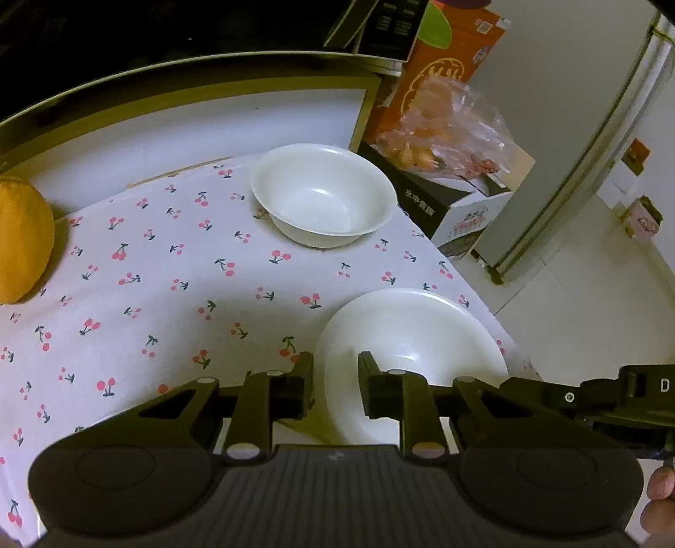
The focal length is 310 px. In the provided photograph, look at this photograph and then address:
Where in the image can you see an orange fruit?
(21, 240)

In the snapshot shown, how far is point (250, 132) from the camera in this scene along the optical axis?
0.972ft

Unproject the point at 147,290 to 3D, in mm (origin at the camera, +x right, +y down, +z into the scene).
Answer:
(-130, 3, 189)

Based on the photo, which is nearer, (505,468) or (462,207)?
(505,468)

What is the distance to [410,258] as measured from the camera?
0.852ft

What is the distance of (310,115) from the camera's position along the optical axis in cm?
32.5

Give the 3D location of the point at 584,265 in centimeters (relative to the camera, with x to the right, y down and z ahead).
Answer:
(105.1, -8.7, 100.7)

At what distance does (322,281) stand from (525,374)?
0.184 m

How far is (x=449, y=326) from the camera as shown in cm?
19.2

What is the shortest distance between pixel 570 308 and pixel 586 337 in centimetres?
11.4

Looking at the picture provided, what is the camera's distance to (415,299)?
0.196 metres

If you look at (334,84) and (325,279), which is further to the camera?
(334,84)

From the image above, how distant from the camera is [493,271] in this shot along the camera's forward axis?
753 mm

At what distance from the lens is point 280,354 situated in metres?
0.190

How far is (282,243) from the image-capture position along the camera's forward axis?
243mm

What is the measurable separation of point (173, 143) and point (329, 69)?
0.191 meters

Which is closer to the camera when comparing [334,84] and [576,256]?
[334,84]

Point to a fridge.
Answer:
[591,147]

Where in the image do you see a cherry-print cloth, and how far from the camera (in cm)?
[168,274], 20.0 cm

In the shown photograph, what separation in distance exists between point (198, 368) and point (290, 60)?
1.039ft
